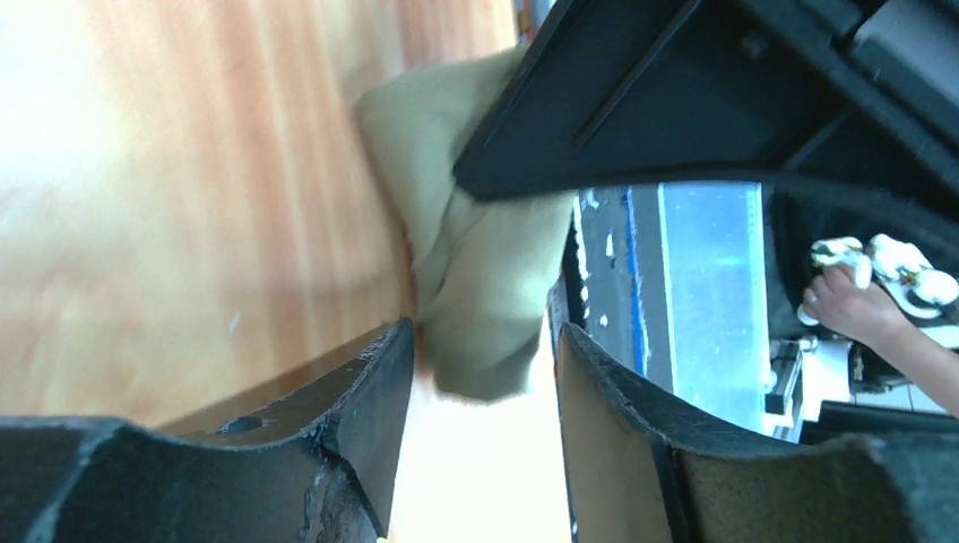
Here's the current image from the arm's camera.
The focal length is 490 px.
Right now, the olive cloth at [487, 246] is 0.03m from the gripper tips.
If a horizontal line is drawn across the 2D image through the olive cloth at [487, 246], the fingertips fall below it.
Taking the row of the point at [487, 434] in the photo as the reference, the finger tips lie above it.
